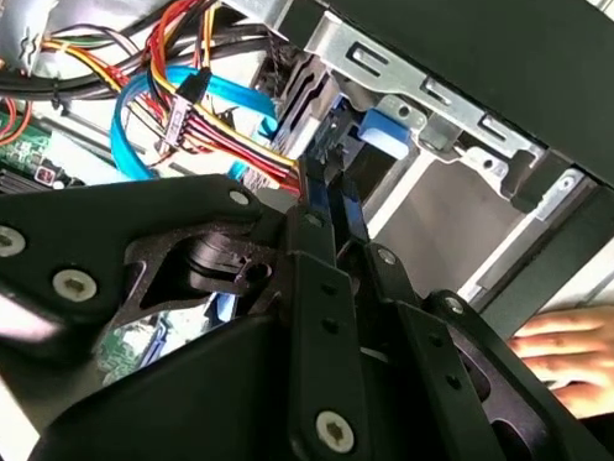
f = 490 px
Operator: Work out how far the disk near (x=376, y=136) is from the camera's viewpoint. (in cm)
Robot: That's 15.5 cm.
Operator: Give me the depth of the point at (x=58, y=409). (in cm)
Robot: Estimated at 6.5 cm.
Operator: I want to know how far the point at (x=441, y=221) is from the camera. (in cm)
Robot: Approximately 25.5 cm.
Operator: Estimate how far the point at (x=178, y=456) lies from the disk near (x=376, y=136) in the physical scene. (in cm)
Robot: Estimated: 11.8 cm.
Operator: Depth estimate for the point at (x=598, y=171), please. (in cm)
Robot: Estimated at 15.4 cm.
